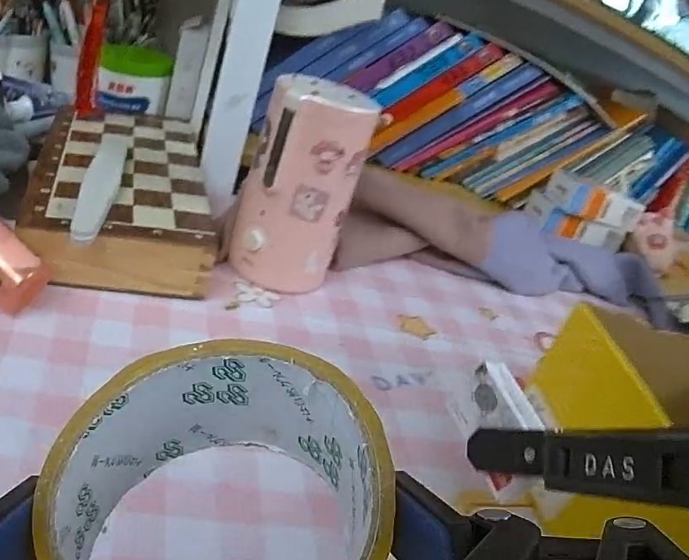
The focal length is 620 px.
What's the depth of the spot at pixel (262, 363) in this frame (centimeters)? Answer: 14.5
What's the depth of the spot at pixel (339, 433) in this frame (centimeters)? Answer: 14.1
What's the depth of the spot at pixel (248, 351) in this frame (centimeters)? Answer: 14.4
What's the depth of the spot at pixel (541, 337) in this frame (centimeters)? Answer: 60.3
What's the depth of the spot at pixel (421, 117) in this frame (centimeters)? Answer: 71.4
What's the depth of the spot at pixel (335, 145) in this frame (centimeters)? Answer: 44.4
